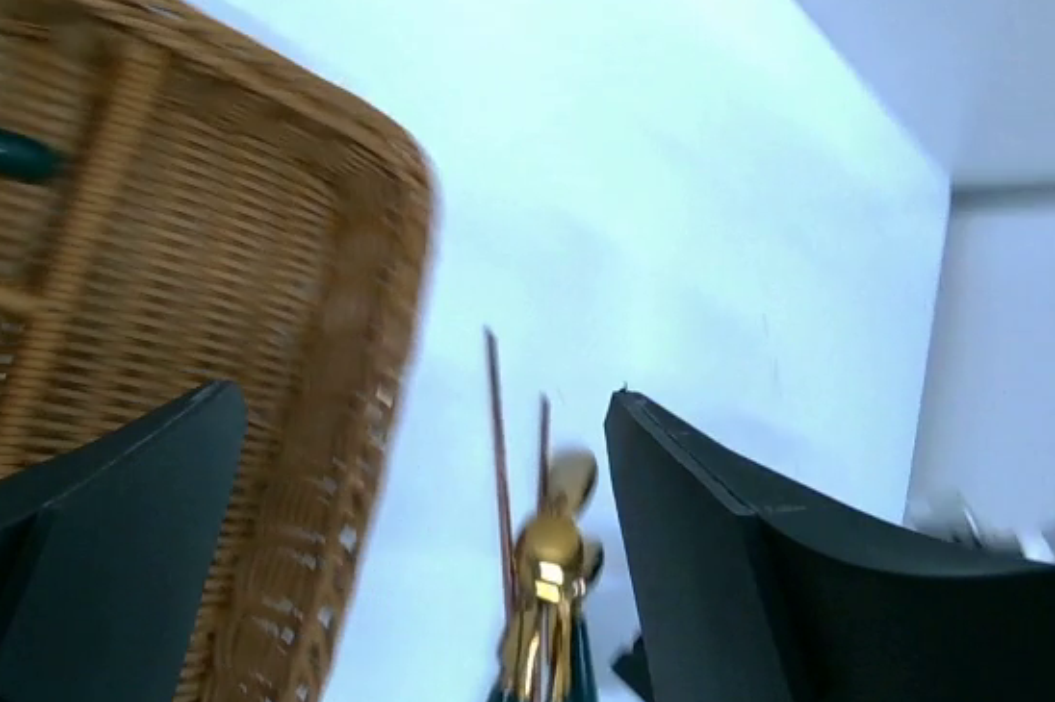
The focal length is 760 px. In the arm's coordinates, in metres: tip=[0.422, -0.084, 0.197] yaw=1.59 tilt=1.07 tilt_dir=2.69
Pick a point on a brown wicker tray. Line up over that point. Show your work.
Brown wicker tray: pixel (245, 237)
Spot straight below the gripper: (135, 365)
Offset right in the image ≈ 0.043 m
Offset up in the image ≈ 0.051 m
Image right, in the arm's axes = (cos(yaw), sin(yaw)) = (cos(1.59), sin(1.59)) = (-0.019, 1.000)
Image up, in the arm's axes = (-sin(yaw), cos(yaw)) = (-1.000, -0.019)
Move = offset right × image right + offset up × image up = 0.043 × (-0.019, 1.000) + 0.051 × (-1.000, -0.019) = (-0.052, 0.042) m
New position = tip + move = (0.422, -0.084) + (-0.052, 0.042) = (0.370, -0.042) m
Length of the move = √((-0.052)² + 0.042²) = 0.067 m
Already lined up (within 0.02 m)? 0.067 ≥ 0.02, so no
